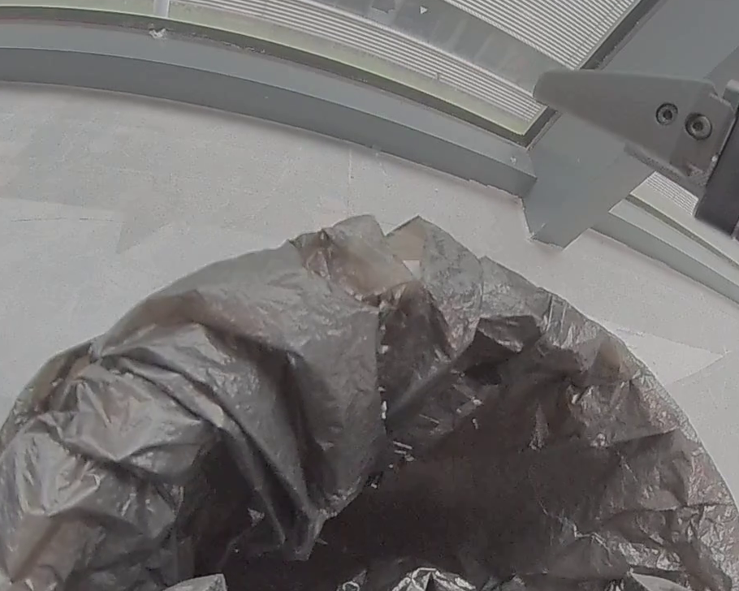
Tell me the distance from the camera to the spot at pixel (691,399). [m]
about 0.473m
Measure the spot at pixel (728,53) to the spot at pixel (670,213), straight line. [m]
about 0.385m
is the spot at pixel (98,185) more distant from the lens than the spot at pixel (735,334)
(Y/N)
N
Say the depth of the spot at pixel (728,53). [m]
about 0.268m
the spot at pixel (131,235) further than 0.17m from cam
(Y/N)
Y
Find the distance between the spot at pixel (729,62) and the camera. [m]
about 0.271m
So how far away from us is the spot at pixel (670,213) in this picture? [m]
about 0.595m
